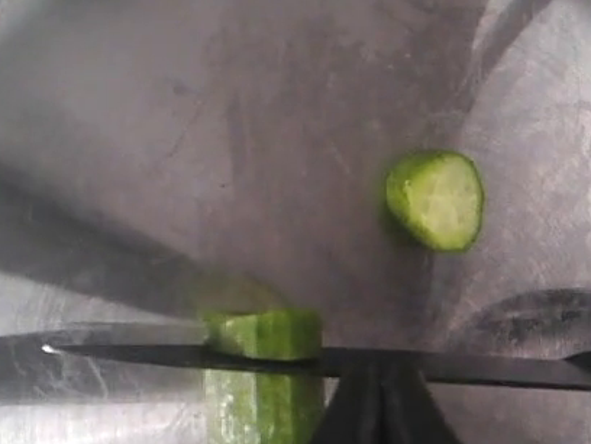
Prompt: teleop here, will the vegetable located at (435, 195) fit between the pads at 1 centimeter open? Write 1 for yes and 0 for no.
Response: 0

